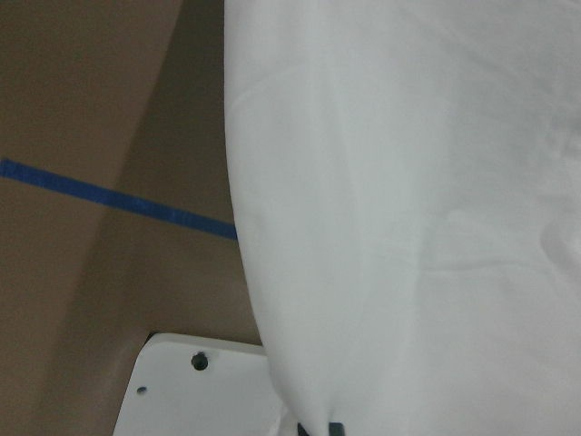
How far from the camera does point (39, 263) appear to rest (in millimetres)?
245

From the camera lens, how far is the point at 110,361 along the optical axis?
269 millimetres

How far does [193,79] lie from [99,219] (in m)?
0.10

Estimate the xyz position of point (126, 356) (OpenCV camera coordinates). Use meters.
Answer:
(-0.105, 0.087, 0.270)

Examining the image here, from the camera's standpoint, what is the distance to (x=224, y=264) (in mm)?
275

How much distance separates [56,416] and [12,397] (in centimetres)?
2.9

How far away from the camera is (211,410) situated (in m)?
0.28

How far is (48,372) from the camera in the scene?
0.26 m

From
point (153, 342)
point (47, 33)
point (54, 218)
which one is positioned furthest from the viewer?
point (153, 342)

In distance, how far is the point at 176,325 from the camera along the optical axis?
0.904ft

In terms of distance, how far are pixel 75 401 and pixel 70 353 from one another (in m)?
0.03

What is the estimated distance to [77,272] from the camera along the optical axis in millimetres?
252

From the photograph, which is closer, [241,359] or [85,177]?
[85,177]

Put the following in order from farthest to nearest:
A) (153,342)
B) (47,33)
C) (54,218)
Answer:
(153,342), (54,218), (47,33)

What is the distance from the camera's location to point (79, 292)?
10.04 inches

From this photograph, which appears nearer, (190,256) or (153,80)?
(153,80)

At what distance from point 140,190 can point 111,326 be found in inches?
3.47

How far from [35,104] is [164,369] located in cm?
17.3

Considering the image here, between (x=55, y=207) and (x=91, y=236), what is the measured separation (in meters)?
0.03

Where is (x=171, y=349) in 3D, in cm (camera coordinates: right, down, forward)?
(-7.6, 8.2, 27.0)

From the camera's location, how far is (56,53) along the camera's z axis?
22.5 cm

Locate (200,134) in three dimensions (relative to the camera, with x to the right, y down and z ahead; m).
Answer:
(-0.055, -0.052, 0.258)
